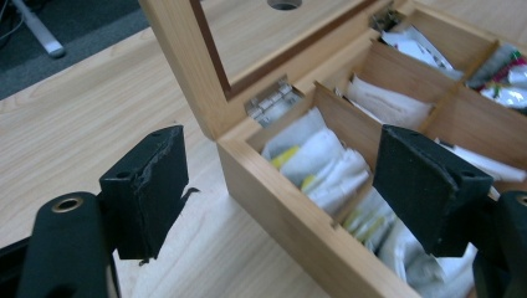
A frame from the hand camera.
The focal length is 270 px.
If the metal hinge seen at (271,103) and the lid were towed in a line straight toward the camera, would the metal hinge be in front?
Yes
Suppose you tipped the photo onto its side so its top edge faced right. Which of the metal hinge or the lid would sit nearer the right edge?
The lid
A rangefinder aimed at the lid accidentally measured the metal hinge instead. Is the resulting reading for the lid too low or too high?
Too low
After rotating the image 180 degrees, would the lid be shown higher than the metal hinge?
No
